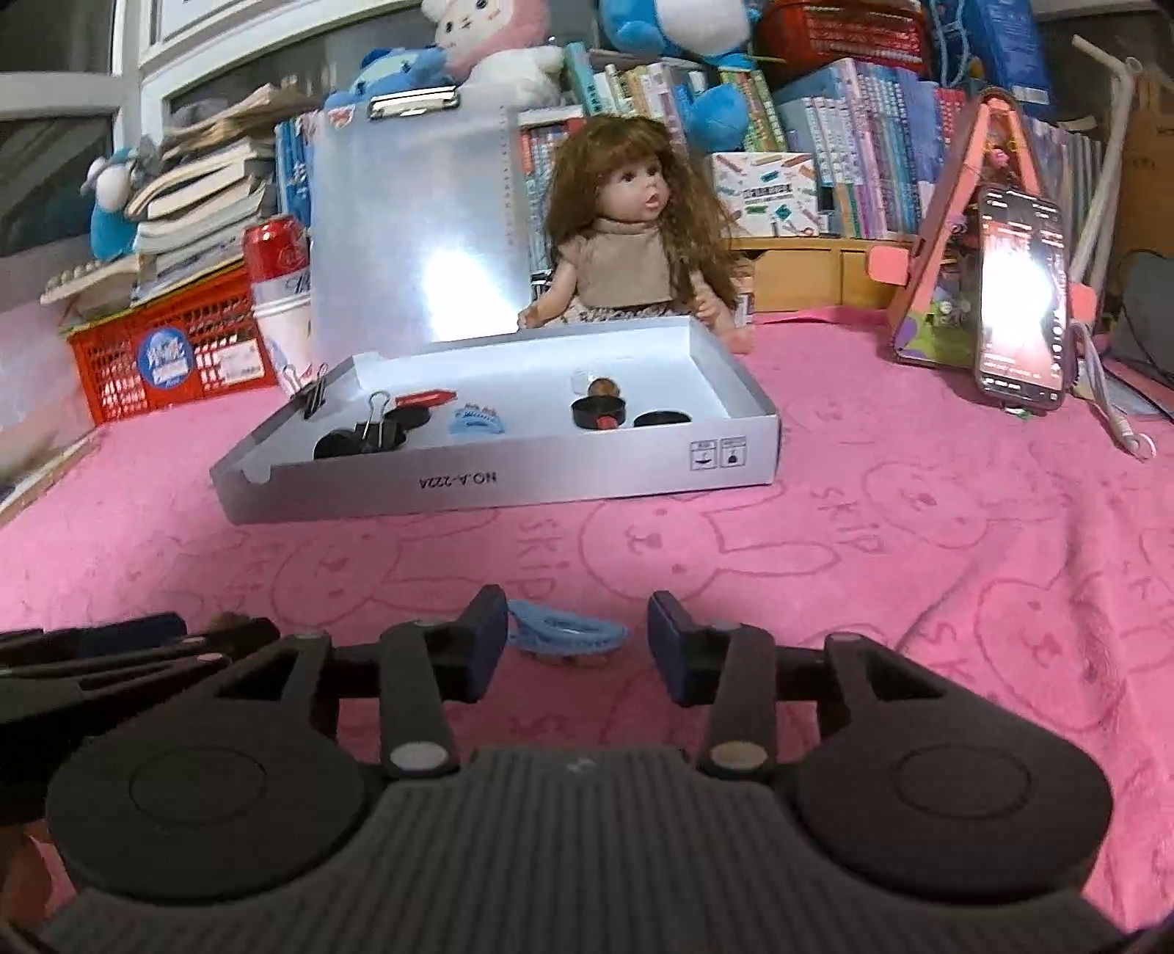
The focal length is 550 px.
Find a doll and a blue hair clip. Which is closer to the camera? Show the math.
Doll: pixel (636, 243), depth ≈ 46.4 cm
Blue hair clip: pixel (566, 635), depth ≈ 16.5 cm
Compare the depths: 16.5 < 46.4
Answer: blue hair clip
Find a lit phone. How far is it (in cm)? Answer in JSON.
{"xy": [1021, 293], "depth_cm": 28.8}
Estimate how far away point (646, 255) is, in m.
0.468
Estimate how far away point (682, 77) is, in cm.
50.8
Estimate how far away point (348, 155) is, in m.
0.473
